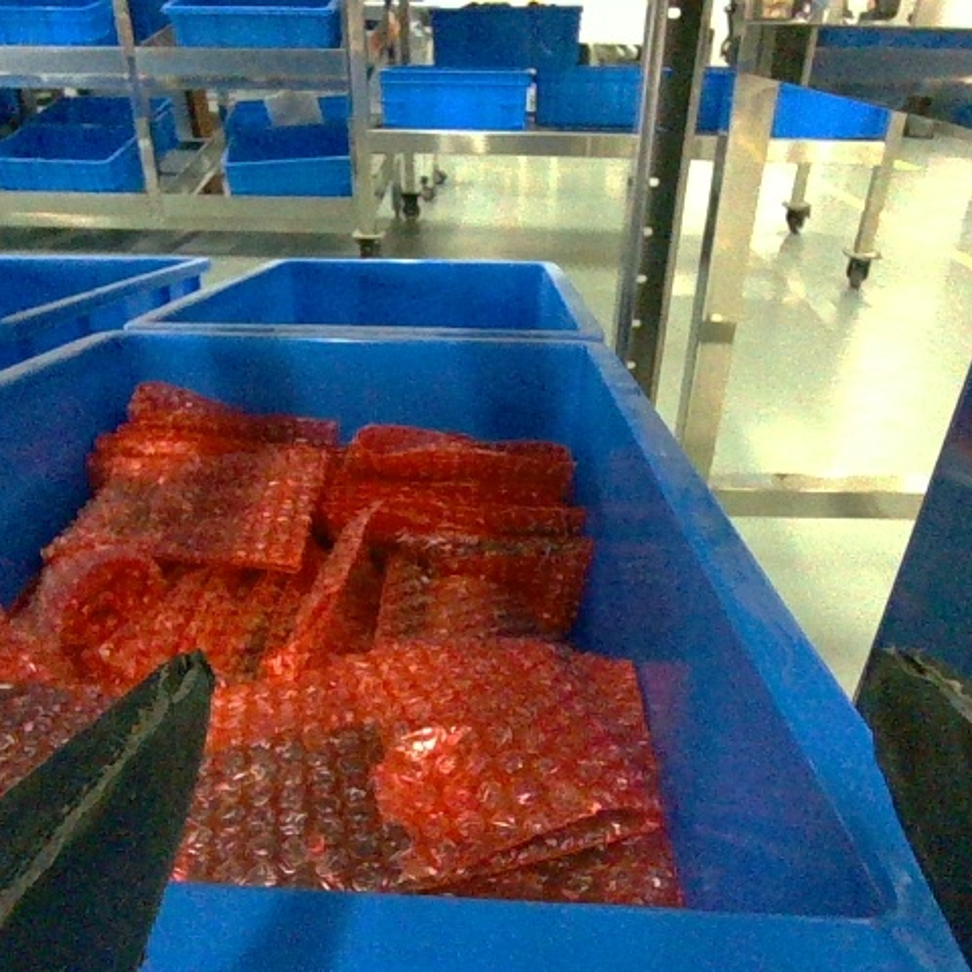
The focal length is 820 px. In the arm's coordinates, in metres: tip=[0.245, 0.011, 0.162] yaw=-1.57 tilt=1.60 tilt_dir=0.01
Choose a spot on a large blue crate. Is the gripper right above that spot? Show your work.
Large blue crate: at (711, 638)
Going straight down, the gripper lands at: (513, 940)
Error right in the picture ≈ 0.060 m
Error up in the picture ≈ 0.107 m
Picture right, in the arm's axes = (cos(yaw), sin(yaw)) = (cos(-1.57), sin(-1.57)) = (0.001, -1.000)
Picture up, in the arm's axes = (-sin(yaw), cos(yaw)) = (1.000, 0.001)
Move = error right · picture right + error up · picture up = 0.060 · (0.001, -1.000) + 0.107 · (1.000, 0.001) = (0.107, -0.060) m
Goal = tip + move = (0.245, 0.011) + (0.107, -0.060) = (0.352, -0.049) m
Length of the move = √(0.107² + (-0.060)²) = 0.123 m
Lined up (within 0.02 m)? 0.123 ≥ 0.02, so no
